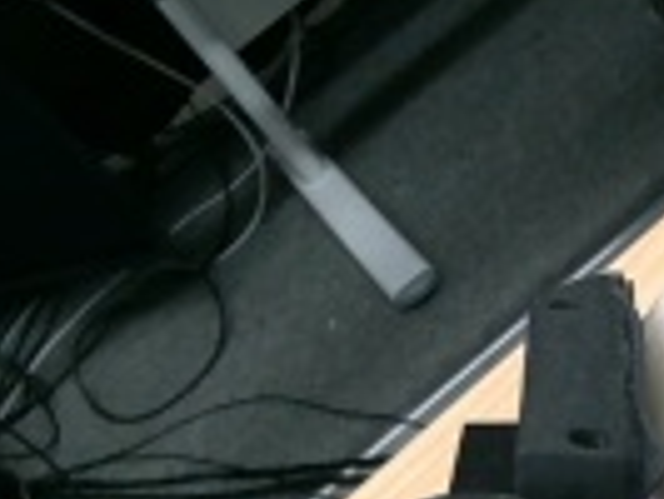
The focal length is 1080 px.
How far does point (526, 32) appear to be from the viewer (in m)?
1.757

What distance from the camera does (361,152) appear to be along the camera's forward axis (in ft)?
5.795

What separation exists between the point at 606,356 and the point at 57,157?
160.1 centimetres

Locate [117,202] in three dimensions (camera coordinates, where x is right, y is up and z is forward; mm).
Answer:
(-292, 63, 1701)

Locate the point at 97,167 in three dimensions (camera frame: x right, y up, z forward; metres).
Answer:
(-0.311, 0.110, 1.669)

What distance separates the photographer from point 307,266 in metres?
1.645

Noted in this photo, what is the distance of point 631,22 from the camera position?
1.632 m

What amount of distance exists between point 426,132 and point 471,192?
18.4 cm

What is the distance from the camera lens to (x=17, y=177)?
167.3cm

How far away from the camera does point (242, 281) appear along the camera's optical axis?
170.1cm

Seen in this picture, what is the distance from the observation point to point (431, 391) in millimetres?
1352

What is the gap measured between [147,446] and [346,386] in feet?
1.014

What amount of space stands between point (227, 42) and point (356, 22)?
1.602 feet

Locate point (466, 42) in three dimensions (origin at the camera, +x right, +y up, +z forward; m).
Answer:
(0.227, 0.340, 1.825)

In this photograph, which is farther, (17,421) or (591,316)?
(17,421)

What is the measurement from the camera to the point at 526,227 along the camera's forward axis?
1.454 m

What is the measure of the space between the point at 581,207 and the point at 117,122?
0.784 m

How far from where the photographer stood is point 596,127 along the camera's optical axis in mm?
1517

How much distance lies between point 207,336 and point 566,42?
700 mm
